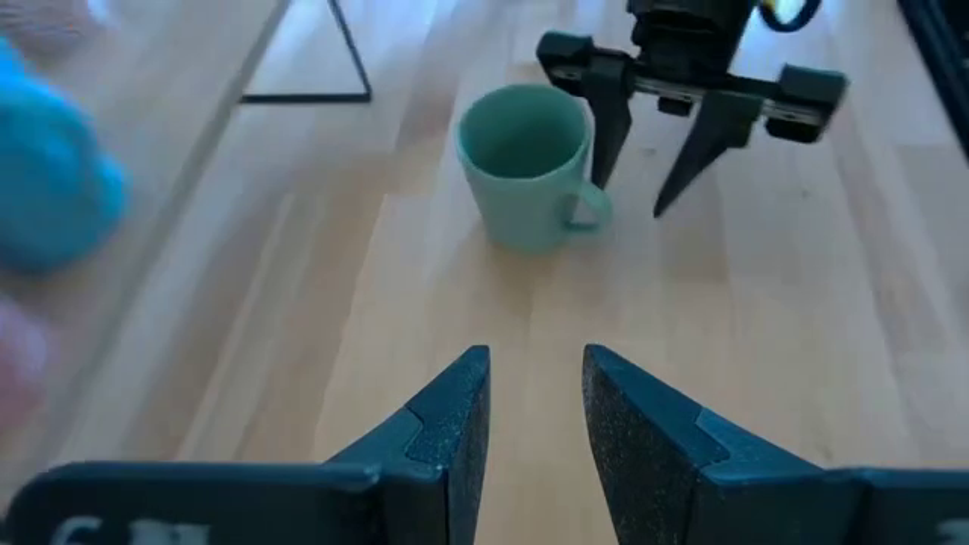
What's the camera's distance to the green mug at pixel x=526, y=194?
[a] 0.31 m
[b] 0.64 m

[a]

